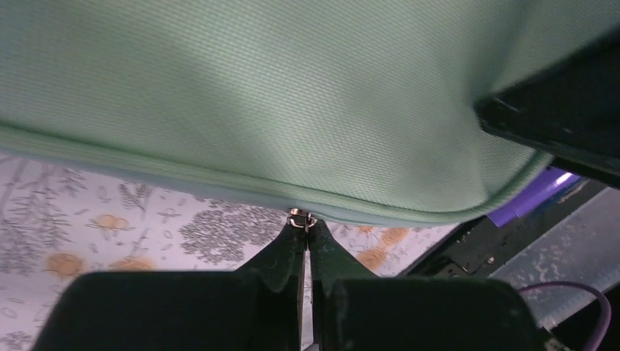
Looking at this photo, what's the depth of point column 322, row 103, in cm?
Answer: 10
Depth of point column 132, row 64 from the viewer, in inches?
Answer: 3
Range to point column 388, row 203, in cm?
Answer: 13
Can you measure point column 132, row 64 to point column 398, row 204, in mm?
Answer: 104
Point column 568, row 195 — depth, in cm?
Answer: 35
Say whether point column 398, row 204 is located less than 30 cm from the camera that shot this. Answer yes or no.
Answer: Yes
